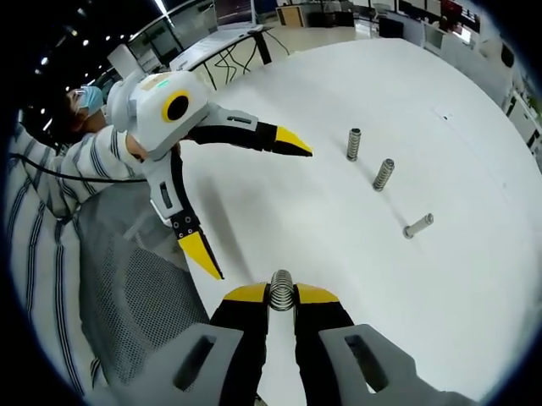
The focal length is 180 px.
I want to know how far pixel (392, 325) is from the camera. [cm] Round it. 15 centimetres.
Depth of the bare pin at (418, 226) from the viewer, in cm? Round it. 15 centimetres.
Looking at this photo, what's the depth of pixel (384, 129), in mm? 251 millimetres.
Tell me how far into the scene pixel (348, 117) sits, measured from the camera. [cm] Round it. 28 centimetres.
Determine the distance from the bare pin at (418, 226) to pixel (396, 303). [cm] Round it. 10 centimetres.
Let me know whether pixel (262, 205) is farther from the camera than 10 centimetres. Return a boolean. True
